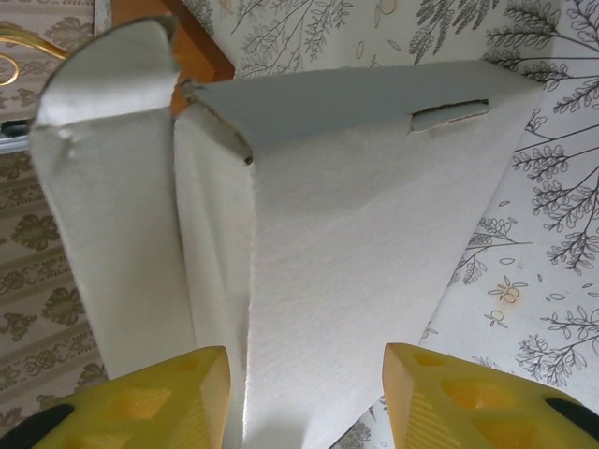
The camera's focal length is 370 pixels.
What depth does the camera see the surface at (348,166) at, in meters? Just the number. 0.077
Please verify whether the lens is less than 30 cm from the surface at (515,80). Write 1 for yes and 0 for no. 1
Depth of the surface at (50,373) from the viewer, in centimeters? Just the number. 58.5
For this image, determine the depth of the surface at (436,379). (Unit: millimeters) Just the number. 71
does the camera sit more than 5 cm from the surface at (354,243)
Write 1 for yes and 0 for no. 1
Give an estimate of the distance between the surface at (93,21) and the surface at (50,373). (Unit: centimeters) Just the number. 55.1
